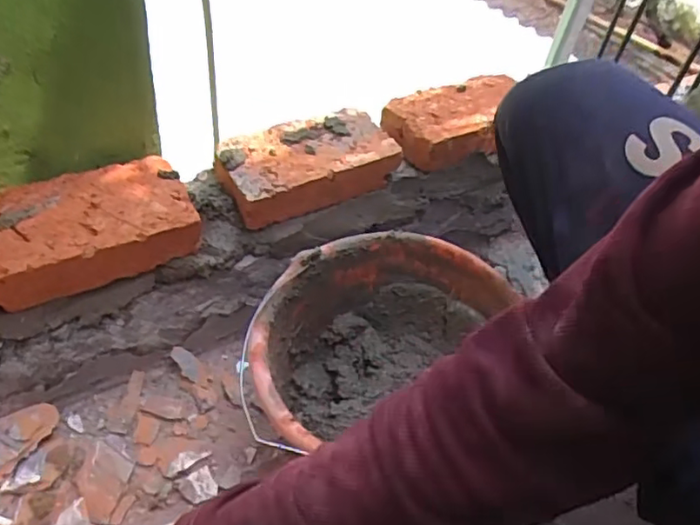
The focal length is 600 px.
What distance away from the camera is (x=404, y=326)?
2.068ft

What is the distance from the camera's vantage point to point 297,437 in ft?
1.43

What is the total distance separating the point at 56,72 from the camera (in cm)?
50.5

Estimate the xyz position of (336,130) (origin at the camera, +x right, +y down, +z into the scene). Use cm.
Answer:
(-1.5, -14.6, 66.2)

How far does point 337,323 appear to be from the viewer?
60.9cm

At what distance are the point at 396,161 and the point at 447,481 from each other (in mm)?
420

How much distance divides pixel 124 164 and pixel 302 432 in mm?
321

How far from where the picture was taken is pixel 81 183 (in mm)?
550

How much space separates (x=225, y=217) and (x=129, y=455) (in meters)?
0.24

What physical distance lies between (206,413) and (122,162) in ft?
0.87

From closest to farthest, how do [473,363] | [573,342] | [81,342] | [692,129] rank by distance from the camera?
[573,342] < [473,363] < [692,129] < [81,342]

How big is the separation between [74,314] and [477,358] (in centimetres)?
38.7

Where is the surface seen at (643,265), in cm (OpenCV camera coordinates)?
(12.5, 0.1, 26.5)

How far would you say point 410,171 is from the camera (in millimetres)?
690

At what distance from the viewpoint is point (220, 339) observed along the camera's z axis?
2.138 feet

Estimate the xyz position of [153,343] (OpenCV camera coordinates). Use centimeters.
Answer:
(-19.8, 8.2, 59.9)

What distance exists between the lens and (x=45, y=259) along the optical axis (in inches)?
19.40

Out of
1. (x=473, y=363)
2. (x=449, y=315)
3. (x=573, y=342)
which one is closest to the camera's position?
(x=573, y=342)

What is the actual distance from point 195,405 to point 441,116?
427mm

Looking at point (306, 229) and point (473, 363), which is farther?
point (306, 229)

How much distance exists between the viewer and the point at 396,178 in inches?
26.83

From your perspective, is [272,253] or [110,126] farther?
[272,253]

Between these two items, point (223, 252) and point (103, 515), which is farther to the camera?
point (223, 252)
